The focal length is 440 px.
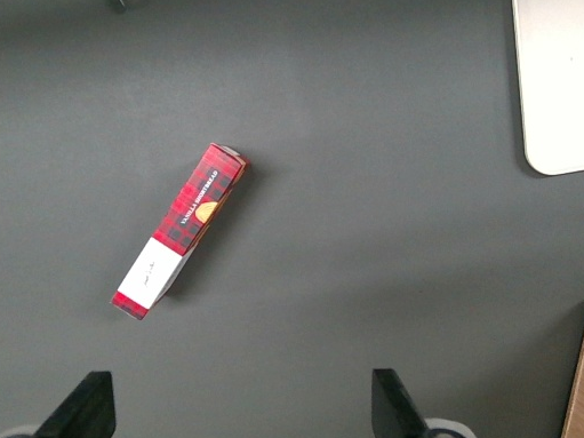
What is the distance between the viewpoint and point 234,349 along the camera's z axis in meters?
0.572

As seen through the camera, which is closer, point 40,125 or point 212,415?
point 40,125

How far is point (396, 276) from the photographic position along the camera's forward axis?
56.4 centimetres

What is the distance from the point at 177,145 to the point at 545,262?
48.0 cm

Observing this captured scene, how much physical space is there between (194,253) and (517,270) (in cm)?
41.0

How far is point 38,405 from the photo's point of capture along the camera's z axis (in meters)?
0.583

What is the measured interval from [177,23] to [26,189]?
0.274 meters

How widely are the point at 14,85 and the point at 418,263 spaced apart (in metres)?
0.539

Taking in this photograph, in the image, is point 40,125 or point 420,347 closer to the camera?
point 40,125

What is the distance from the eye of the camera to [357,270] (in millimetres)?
562

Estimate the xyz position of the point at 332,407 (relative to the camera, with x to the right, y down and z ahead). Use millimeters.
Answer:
(53, 253, 589)

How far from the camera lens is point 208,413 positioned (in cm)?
58.4

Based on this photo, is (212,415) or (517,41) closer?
(517,41)

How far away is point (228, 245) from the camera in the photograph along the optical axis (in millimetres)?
553

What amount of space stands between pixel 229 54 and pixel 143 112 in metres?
0.123

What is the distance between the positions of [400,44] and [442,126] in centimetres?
10.8

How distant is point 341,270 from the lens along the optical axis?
56.1 centimetres

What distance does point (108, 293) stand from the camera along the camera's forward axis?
0.561m

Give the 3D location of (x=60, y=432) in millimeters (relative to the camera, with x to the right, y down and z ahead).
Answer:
(-56, 52, 103)

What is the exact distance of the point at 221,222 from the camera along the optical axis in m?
0.558

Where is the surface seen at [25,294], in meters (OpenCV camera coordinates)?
(-0.344, 0.098, 0.552)
